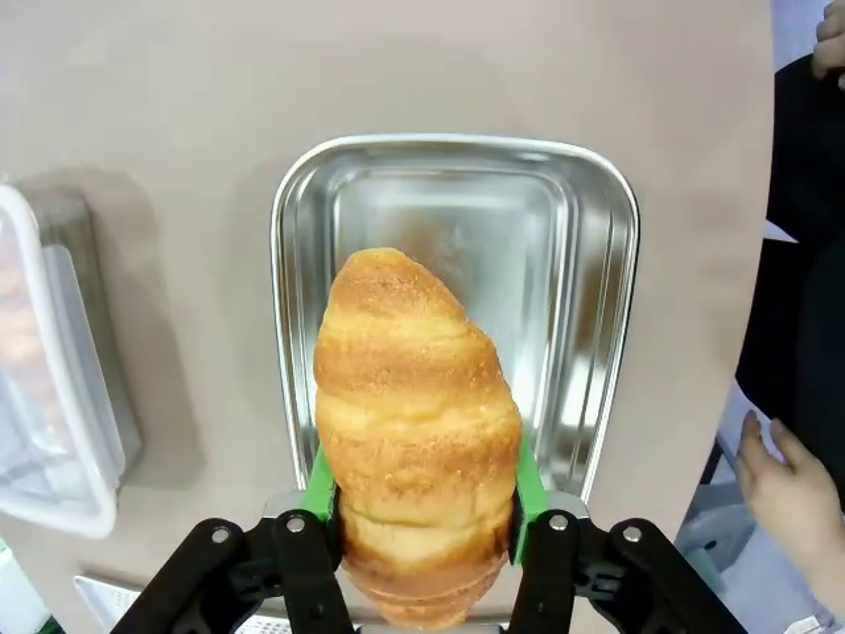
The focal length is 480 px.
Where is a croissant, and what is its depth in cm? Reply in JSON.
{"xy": [416, 423], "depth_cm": 10.6}
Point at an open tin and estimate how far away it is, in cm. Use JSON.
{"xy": [594, 264], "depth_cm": 19.0}
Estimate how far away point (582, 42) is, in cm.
18.0
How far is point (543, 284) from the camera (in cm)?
21.7
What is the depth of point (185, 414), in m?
0.244
